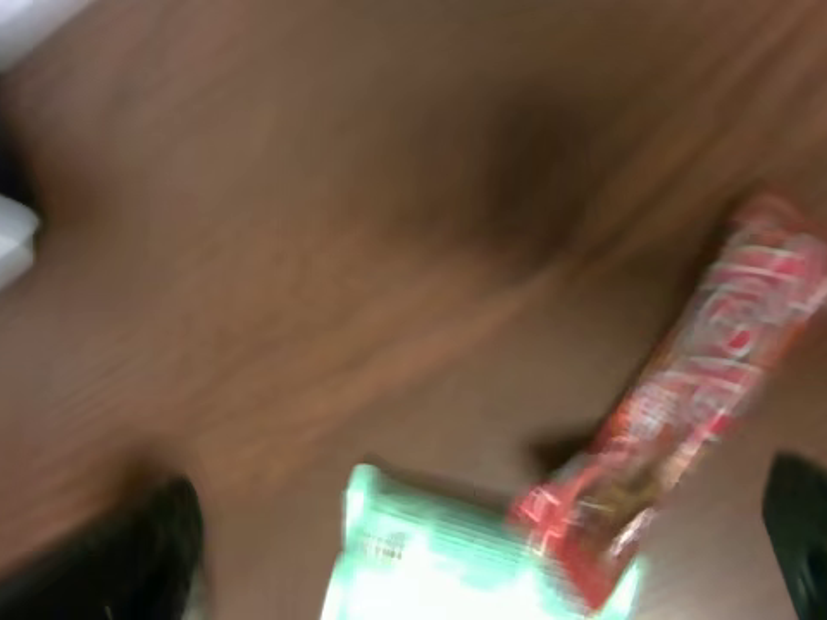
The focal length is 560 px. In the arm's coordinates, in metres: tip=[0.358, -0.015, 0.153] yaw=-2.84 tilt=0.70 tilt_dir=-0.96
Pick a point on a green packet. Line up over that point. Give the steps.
Green packet: pixel (436, 562)
Going straight down, the gripper lands at: (559, 470)
Offset right in the image ≈ -0.054 m
Offset up in the image ≈ -0.039 m
Image right, in the arm's axes = (cos(yaw), sin(yaw)) = (cos(-2.84), sin(-2.84)) = (-0.955, -0.297)
Image up, in the arm's axes = (-sin(yaw), cos(yaw)) = (0.297, -0.955)
Move = offset right × image right + offset up × image up = -0.054 × (-0.955, -0.297) + (-0.039) × (0.297, -0.955) = (0.040, 0.053) m
Goal = tip + move = (0.358, -0.015) + (0.040, 0.053) = (0.398, 0.038) m
Distance to move = √(0.040² + 0.053²) = 0.066 m
Lined up to begin with (within 0.02 m)? 0.066 ≥ 0.02, so no
